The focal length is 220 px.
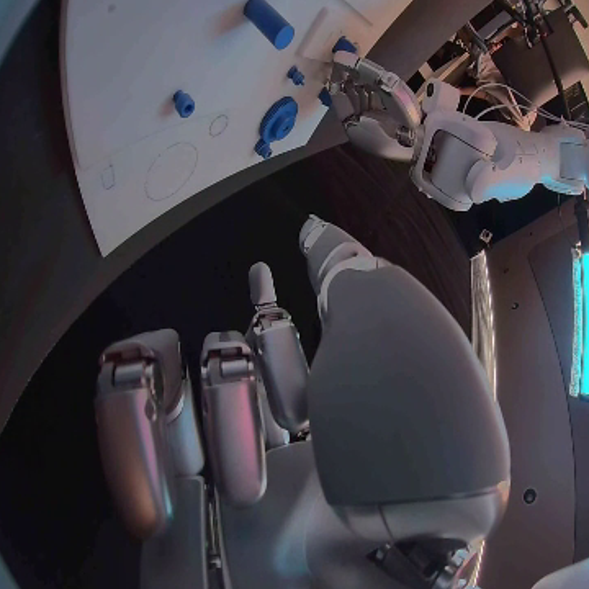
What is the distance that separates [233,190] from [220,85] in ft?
0.722

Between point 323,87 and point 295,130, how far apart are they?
0.079 meters

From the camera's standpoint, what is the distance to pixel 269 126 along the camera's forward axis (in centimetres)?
26.6

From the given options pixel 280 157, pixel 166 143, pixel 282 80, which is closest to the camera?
pixel 166 143

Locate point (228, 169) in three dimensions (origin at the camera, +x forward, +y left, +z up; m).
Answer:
(0.293, 0.097, 0.142)

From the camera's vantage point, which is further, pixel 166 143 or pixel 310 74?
pixel 310 74

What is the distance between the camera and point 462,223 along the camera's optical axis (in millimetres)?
2174

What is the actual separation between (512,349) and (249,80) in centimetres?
203.6

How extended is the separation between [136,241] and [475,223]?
3146 millimetres

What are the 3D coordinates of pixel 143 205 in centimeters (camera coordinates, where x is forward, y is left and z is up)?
(20.3, 16.3, 7.7)

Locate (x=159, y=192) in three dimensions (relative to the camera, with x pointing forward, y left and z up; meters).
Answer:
(0.212, 0.149, 0.090)

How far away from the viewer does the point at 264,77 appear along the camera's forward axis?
0.196 meters

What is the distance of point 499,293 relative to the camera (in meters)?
1.580

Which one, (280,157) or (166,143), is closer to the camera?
(166,143)

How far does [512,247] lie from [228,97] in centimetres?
297.7

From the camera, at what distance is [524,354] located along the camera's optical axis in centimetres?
102.6

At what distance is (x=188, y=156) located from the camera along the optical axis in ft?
0.687

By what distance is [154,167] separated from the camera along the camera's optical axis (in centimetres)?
18.0

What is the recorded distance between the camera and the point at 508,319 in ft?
4.365

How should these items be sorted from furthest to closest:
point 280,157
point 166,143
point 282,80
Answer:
point 280,157 → point 282,80 → point 166,143

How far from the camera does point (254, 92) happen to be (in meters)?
0.207

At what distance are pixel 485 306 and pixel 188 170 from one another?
2.430 m
